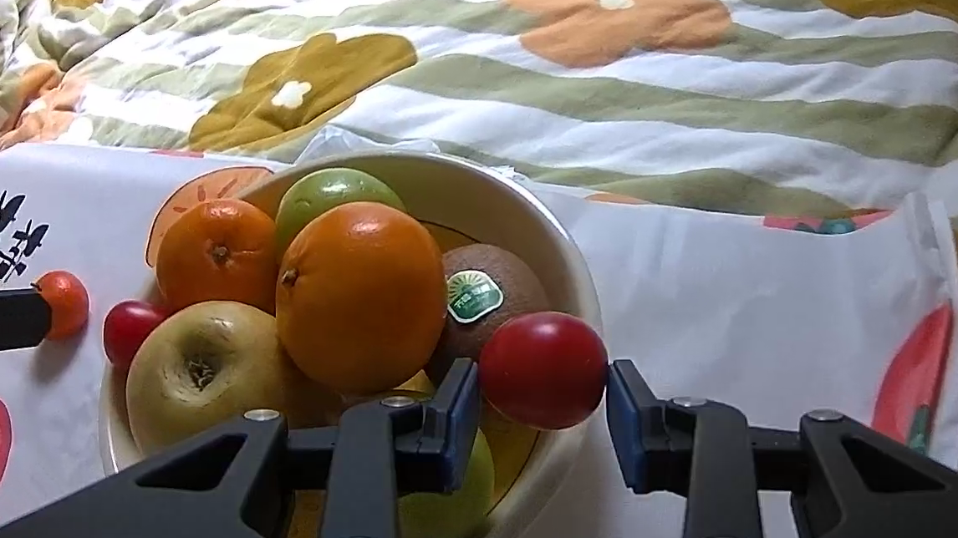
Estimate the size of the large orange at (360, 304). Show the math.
Real span: about 6.0 cm
Opposite edges: (352, 393), (370, 202)
Span in pixels = sqrt((370 - 352)^2 + (393 - 202)^2) = 192 px
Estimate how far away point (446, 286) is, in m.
0.190
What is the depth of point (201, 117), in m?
0.736
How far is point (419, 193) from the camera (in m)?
0.274
